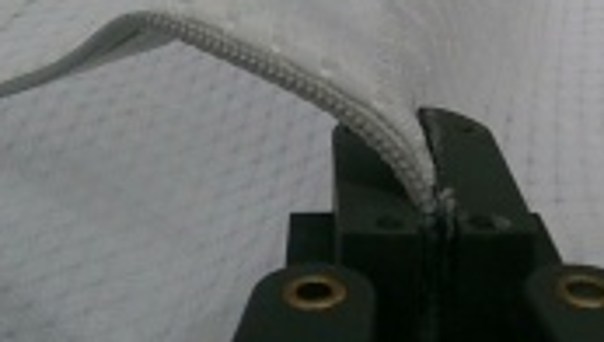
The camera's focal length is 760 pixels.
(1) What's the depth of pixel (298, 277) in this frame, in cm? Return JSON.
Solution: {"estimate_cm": 7.7}
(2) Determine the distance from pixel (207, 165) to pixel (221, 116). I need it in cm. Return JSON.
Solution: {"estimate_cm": 1.7}
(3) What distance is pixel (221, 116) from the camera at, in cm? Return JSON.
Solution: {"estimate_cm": 19.6}
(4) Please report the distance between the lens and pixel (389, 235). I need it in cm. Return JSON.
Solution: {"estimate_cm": 8.1}
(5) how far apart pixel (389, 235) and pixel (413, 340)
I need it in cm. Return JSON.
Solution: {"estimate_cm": 1.2}
